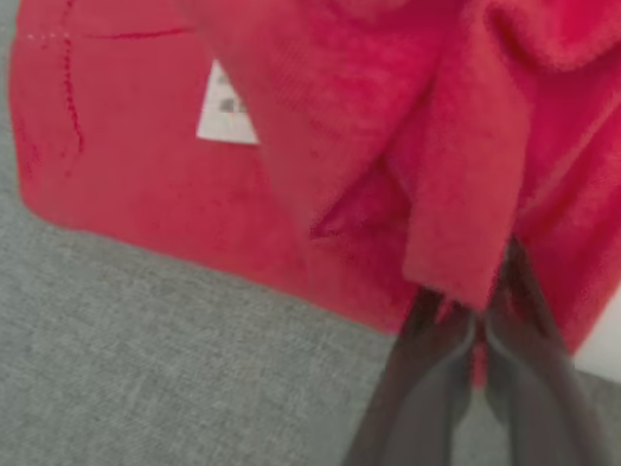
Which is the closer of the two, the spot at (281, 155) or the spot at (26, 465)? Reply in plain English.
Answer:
Should be the spot at (281, 155).
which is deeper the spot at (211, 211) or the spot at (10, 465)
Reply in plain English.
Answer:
I think the spot at (10, 465).
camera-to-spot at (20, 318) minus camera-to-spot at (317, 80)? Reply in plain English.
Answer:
by 7.4cm
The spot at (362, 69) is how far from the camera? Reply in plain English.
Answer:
Around 8.0cm.
